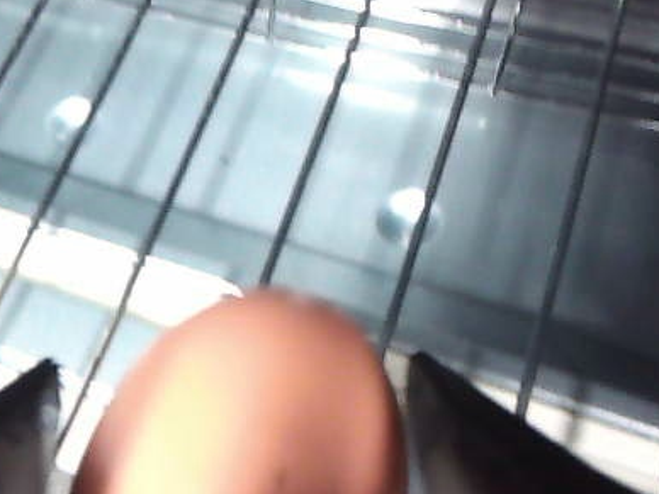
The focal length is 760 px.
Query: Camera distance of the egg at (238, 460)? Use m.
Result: I'd estimate 0.098 m.
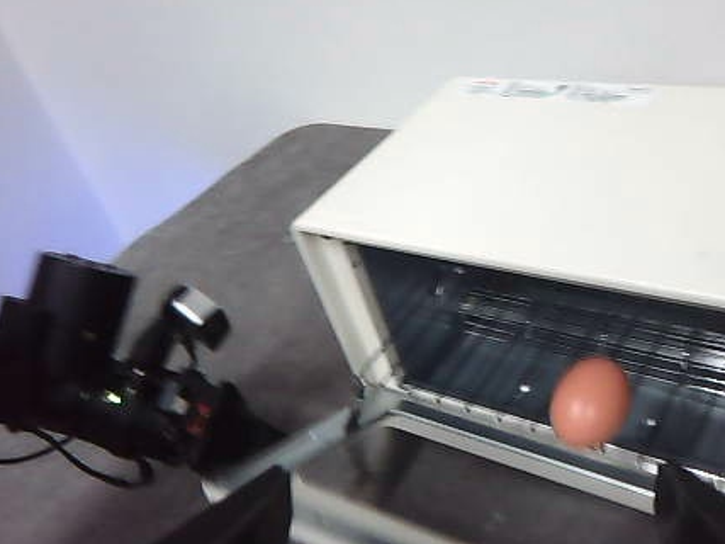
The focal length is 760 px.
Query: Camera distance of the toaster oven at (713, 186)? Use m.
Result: I'd estimate 0.425 m.
